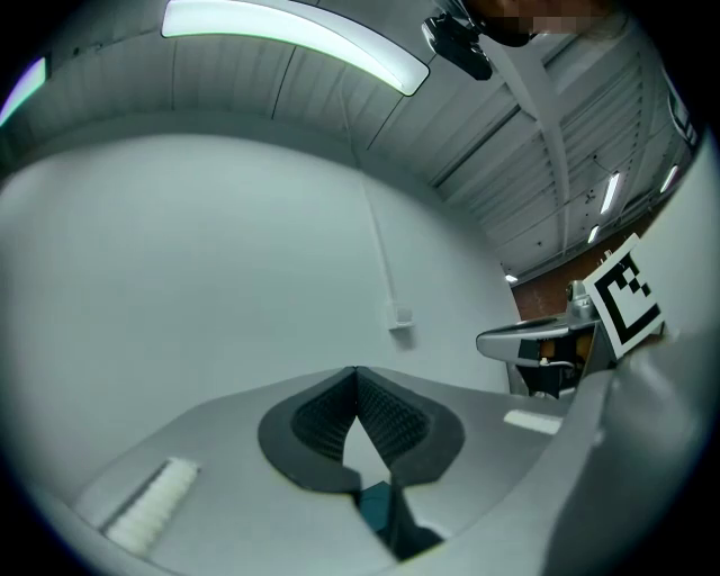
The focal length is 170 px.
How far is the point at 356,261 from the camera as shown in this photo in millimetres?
589

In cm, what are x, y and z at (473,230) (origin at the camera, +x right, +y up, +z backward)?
(124.1, 62.2, -160.8)

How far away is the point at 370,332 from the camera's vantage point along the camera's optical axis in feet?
1.66

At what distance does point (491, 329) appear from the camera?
3.120 ft

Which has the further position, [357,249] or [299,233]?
[357,249]

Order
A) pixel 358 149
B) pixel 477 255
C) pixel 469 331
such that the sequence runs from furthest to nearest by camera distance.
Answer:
1. pixel 477 255
2. pixel 358 149
3. pixel 469 331

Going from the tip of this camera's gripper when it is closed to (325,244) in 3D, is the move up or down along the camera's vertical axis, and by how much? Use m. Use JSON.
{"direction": "up", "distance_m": 0.194}

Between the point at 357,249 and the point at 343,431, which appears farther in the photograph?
the point at 357,249

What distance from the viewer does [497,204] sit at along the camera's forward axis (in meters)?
1.77

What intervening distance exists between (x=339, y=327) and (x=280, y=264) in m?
0.24

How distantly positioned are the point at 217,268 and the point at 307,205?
1.247 feet

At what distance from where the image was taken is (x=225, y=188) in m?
0.44

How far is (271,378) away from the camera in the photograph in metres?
0.33

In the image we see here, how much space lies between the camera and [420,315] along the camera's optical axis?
644 millimetres

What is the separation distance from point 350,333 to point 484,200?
7.813 ft

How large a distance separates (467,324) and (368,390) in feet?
3.03

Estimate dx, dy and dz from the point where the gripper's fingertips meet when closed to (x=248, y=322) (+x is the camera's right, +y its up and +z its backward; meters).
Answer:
(-0.270, -0.030, -0.244)

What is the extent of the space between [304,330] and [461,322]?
762mm

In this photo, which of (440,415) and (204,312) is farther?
(204,312)

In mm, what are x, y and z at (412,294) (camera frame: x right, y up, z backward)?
(213, -30, -667)

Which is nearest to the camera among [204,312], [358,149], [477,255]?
[204,312]

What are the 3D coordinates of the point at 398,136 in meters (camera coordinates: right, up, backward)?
(0.296, 1.135, -1.018)

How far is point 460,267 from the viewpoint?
102.0 centimetres

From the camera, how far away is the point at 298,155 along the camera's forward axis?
26.71 inches

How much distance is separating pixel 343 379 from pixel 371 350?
16.35 inches

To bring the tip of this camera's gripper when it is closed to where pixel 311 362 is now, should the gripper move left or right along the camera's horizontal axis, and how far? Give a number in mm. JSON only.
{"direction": "left", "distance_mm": 128}

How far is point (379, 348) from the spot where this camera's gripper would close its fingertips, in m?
0.42
